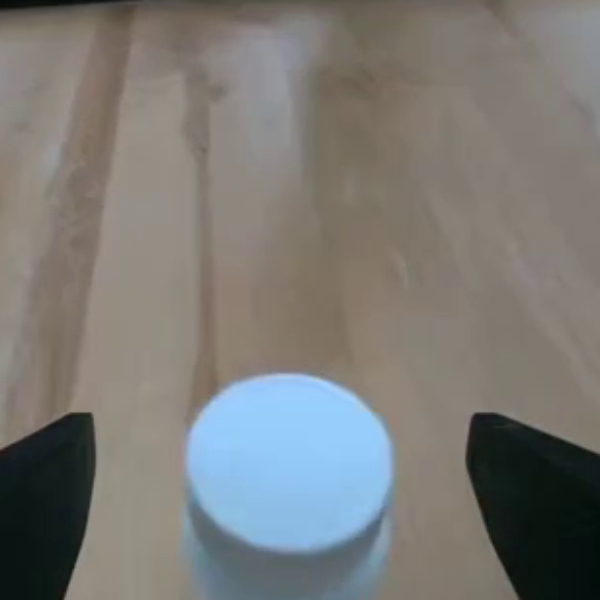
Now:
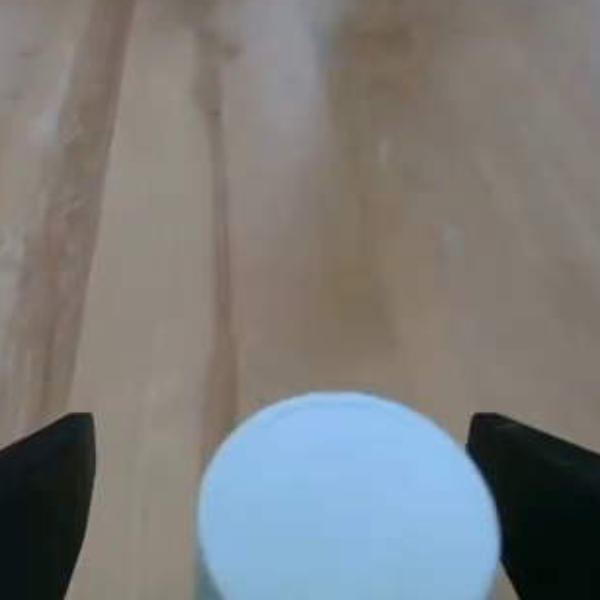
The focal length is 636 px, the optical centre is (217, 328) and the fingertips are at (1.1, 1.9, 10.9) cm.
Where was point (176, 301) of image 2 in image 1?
[167, 315]
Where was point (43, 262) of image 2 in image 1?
[49, 278]
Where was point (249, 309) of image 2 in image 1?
[229, 324]
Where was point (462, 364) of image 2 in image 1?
[409, 378]
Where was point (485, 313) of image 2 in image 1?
[431, 334]
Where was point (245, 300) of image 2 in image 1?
[226, 315]
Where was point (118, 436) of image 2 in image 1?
[116, 434]
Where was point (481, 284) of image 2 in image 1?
[429, 309]
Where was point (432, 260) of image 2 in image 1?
[388, 287]
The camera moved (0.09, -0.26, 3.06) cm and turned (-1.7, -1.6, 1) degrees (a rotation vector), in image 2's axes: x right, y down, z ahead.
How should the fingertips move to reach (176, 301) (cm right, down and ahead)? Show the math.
Match in image 1: (167, 315)
Lens distortion: small
Corrected for the turn = (167, 315) rotated by (1.7, 1.6, -1) degrees = (184, 297)
Shift in x = 184 - 176 = 8 px, too small to triangulate
Depth by eye ≈ 19.6 cm
Right of the camera = (x - centre x) · depth / focal length = (176 - 217) · 19.6 / 636 = -1.3 cm
Down from the camera = (y - centre y) · depth / focal length = (301 - 328) · 19.6 / 636 = -0.8 cm
From the fingertips = (right, down, depth) - fingertips = (-1.3, -0.8, 19.6) - (1.1, 1.9, 10.9) = (-2.4, -2.7, 8.7) cm
Between the fingers? no
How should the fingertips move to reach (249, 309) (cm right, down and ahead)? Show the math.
Match in image 1: (229, 324)
Lens distortion: small
Corrected for the turn = (229, 324) rotated by (1.7, 1.6, -1) degrees = (247, 305)
Shift in y = 305 - 309 = -4 px, too small to triangulate
Depth by eye ≈ 19.1 cm
Right of the camera = (x - centre x) · depth / focal length = (249 - 217) · 19.1 / 636 = 1.0 cm
Down from the camera = (y - centre y) · depth / focal length = (309 - 328) · 19.1 / 636 = -0.6 cm
From the fingertips = (right, down, depth) - fingertips = (1.0, -0.6, 19.1) - (1.1, 1.9, 10.9) = (-0.1, -2.5, 8.2) cm
Between the fingers? no
